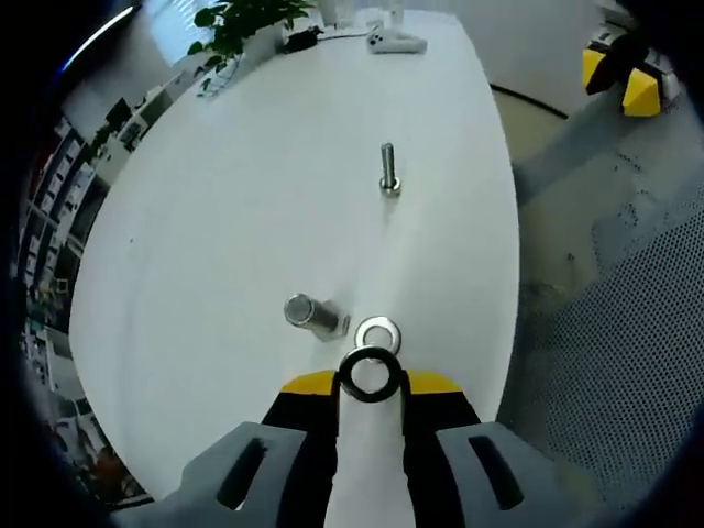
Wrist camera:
point (311, 381) depth (from camera) (centimetres) ... 9
true distance point (245, 391) to point (431, 318) (centimetres) ... 18
point (245, 391) camera distance (centimetres) ... 17
point (339, 191) or point (431, 318) in front ... point (431, 318)
direct distance point (311, 381)–point (545, 373) (centimetres) ... 19
camera-to-point (530, 374) distance (centimetres) ... 15
estimated depth of point (187, 166) (centimetres) ... 30
point (545, 373) depth (centimetres) ... 14
